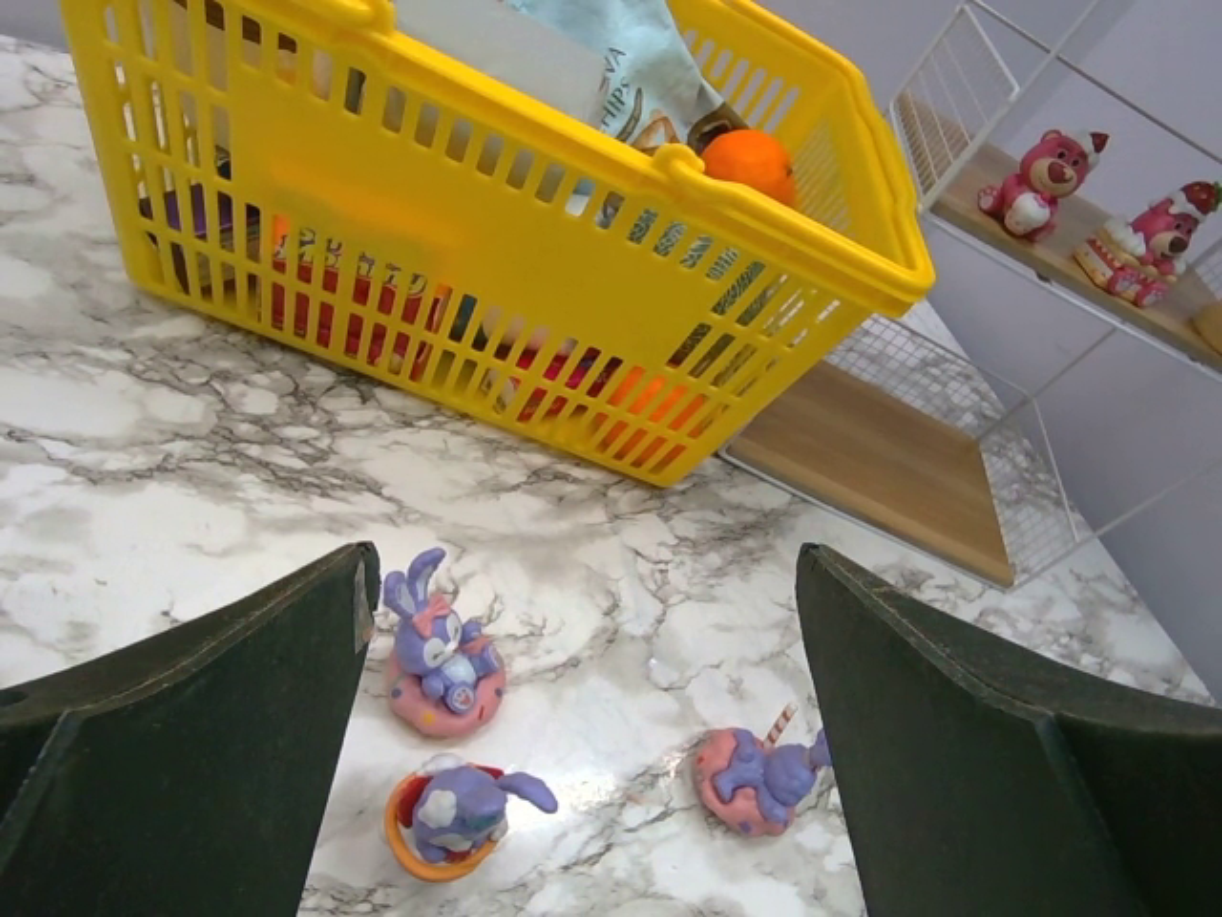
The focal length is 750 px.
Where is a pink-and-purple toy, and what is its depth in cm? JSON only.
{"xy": [443, 669], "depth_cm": 37.1}
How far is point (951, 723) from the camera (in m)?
0.082
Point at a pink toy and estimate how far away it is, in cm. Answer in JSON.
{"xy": [1058, 163], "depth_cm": 43.2}
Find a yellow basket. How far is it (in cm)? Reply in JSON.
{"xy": [325, 186], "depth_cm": 37.6}
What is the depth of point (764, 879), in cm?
40.7
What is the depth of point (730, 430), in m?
0.490
